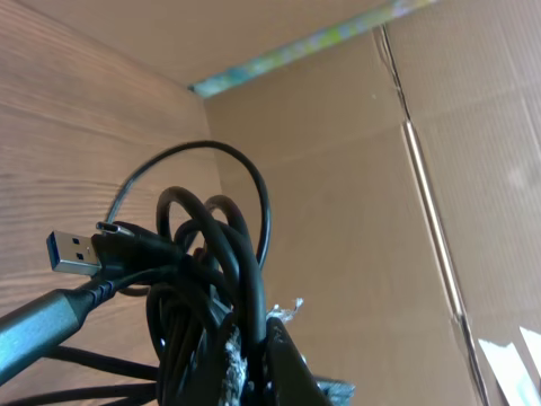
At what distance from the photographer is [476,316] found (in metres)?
0.664

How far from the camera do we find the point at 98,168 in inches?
21.72

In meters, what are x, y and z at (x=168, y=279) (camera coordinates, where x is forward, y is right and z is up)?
(0.131, -0.037, -0.027)

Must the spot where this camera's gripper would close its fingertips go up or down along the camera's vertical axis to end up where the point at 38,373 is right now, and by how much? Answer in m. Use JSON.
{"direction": "down", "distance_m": 0.157}

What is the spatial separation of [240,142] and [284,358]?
2.715ft

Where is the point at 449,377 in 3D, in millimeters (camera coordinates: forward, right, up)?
(679, 330, -322)

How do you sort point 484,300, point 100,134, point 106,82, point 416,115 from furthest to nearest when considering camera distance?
point 416,115
point 484,300
point 106,82
point 100,134

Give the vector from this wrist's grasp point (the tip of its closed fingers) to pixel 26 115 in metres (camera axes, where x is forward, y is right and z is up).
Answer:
(0.369, -0.314, 0.148)

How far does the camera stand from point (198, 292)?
123 mm

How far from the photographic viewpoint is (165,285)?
13.2cm

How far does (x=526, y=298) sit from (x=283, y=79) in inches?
25.12

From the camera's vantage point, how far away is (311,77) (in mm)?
807

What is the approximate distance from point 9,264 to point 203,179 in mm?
461

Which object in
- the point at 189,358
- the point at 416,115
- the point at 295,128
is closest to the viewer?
the point at 189,358

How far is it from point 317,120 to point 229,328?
75.4cm

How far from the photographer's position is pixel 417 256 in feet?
2.322

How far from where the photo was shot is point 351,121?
2.519 ft

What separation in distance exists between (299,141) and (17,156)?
536 millimetres

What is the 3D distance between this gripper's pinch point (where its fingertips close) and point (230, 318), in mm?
11

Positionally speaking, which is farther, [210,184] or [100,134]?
[210,184]

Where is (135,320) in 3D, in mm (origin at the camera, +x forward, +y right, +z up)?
(545, -203, -178)

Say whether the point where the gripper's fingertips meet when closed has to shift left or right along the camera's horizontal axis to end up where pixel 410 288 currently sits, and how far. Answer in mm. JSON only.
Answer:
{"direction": "right", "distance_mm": 273}

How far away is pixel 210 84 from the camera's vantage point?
2.872 ft

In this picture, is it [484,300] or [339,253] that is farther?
[339,253]

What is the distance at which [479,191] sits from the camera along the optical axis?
669mm

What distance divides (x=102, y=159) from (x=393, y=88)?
560mm

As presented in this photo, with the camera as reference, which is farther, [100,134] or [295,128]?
[295,128]
